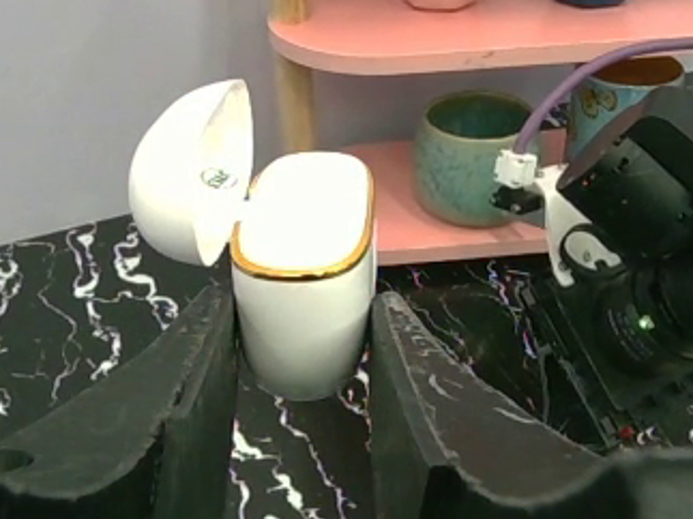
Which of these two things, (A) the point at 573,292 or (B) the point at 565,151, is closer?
(A) the point at 573,292

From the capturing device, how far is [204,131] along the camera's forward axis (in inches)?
5.56

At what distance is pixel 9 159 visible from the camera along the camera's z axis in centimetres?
70.7

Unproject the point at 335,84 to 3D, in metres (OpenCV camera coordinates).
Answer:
(-0.010, -0.165, 0.779)

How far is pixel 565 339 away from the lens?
0.464 meters

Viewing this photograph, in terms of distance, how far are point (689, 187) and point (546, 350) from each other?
0.155m

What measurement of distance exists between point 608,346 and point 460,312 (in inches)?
8.55

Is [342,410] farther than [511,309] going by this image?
No

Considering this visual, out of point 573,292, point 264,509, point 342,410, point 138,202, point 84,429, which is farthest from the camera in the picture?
point 342,410

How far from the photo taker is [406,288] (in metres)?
0.682

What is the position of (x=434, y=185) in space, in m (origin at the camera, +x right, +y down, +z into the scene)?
(0.071, -0.061, 0.680)

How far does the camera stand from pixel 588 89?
2.193 ft

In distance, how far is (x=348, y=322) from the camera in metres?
0.133

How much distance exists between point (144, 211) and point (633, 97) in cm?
58.7

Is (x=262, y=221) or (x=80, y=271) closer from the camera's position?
(x=262, y=221)

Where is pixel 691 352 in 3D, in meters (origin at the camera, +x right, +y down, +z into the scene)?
(0.168, 0.045, 0.417)

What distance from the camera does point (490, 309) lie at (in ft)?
2.163

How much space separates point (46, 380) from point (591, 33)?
1.541 ft

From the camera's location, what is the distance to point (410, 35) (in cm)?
61.0

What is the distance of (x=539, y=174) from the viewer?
485 millimetres

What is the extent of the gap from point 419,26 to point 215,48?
20.3cm

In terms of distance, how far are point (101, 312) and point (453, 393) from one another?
0.609 meters

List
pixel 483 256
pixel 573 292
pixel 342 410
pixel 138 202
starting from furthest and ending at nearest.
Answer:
1. pixel 483 256
2. pixel 342 410
3. pixel 573 292
4. pixel 138 202
